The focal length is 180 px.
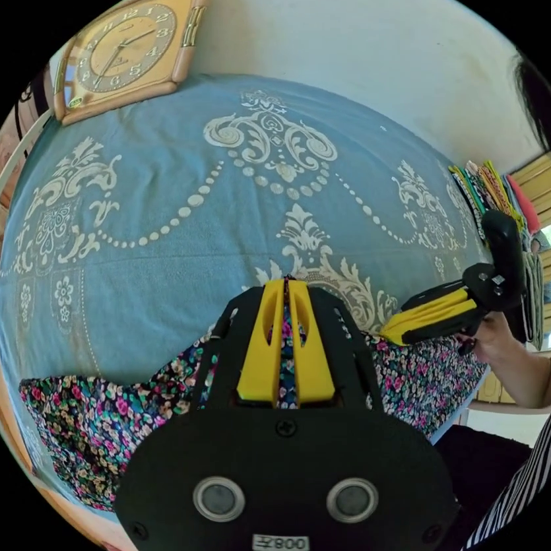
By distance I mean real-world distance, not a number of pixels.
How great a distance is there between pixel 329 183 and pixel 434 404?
555mm

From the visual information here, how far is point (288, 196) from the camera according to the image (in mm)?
301

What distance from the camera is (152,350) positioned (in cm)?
19.5

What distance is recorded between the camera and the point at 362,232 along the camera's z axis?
1.044ft

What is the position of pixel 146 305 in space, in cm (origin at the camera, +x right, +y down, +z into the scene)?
(-17.1, 3.6, 20.8)

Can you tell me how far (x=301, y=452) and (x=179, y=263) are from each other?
248 millimetres

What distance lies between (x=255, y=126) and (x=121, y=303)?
1.420ft

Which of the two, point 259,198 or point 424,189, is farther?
point 424,189

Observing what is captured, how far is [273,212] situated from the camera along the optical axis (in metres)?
0.28

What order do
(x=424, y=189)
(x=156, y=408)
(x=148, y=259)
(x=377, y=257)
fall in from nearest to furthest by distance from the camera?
1. (x=156, y=408)
2. (x=148, y=259)
3. (x=377, y=257)
4. (x=424, y=189)

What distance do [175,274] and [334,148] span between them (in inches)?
17.25

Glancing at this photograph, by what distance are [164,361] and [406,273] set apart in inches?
17.75

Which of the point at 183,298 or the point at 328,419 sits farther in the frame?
the point at 183,298

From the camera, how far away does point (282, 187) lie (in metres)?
0.30

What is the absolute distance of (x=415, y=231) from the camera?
37.0 centimetres

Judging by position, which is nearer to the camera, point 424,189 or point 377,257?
point 377,257

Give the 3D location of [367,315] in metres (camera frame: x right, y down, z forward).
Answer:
(0.154, 0.066, 0.278)

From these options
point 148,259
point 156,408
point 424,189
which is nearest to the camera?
point 156,408

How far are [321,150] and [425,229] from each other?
33.8 centimetres

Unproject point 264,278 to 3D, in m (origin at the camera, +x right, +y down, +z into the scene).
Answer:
(-0.015, 0.004, 0.252)

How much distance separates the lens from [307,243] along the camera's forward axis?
28.3 centimetres

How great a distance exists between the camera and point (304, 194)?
1.018ft

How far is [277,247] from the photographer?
270 mm
